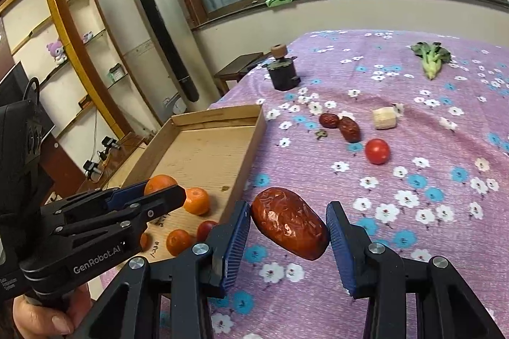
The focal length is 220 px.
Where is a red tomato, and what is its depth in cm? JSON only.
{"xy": [376, 148], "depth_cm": 24.4}
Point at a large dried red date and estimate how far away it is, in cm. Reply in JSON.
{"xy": [281, 215], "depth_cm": 10.7}
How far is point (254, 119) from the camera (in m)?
0.375
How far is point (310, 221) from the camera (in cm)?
10.8
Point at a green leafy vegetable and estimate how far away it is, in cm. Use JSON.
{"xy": [432, 55], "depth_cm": 37.3}
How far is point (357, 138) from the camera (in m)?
0.285
